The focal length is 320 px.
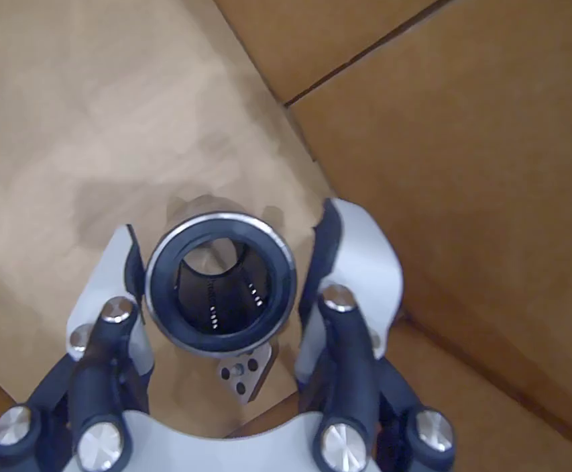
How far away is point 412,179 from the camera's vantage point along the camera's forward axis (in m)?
0.113

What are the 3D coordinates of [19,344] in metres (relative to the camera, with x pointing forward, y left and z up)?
(0.148, 0.144, -0.060)

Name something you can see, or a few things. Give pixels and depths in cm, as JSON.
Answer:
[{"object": "brown paper sheet", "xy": [19, 87], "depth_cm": 12.5}, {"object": "flanged linear bearing", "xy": [178, 327], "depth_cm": 10.0}]

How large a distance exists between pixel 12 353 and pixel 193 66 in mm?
179

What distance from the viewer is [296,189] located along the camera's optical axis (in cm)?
17.3

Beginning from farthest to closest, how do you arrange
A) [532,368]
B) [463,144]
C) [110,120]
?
[110,120] → [532,368] → [463,144]

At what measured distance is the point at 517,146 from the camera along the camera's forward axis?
0.235ft

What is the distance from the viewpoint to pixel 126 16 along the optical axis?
0.133 meters

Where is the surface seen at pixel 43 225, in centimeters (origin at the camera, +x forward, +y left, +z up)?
(14.1, 12.2, 0.4)

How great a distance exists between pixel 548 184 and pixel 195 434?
20.6 centimetres

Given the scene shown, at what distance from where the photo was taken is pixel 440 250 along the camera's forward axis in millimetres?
127

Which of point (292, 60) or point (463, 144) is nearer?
point (463, 144)

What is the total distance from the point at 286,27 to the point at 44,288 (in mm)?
166

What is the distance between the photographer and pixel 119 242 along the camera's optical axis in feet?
0.319

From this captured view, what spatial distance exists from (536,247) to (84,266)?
0.180 m

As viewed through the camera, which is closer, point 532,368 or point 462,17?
point 462,17

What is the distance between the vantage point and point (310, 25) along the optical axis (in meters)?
0.100

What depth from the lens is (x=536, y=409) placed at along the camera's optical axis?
129 millimetres
